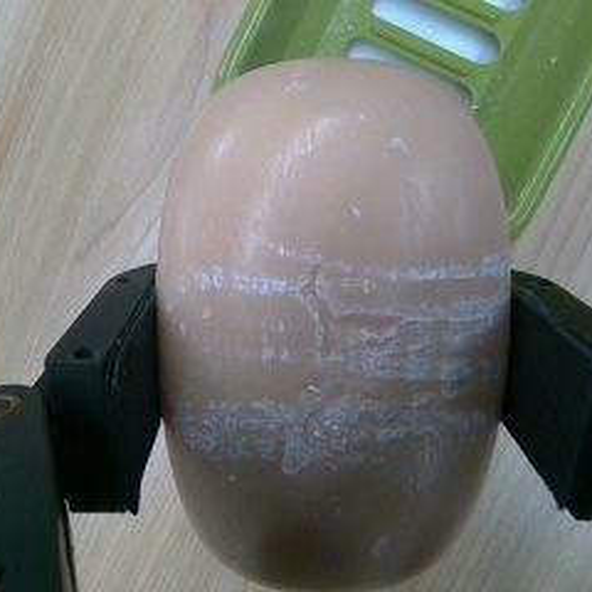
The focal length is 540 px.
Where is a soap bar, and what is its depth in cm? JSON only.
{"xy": [334, 265], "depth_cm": 7.6}
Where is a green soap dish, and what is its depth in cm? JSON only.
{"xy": [526, 53], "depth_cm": 15.6}
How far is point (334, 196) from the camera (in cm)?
7.6
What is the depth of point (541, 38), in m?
0.155
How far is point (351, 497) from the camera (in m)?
0.082
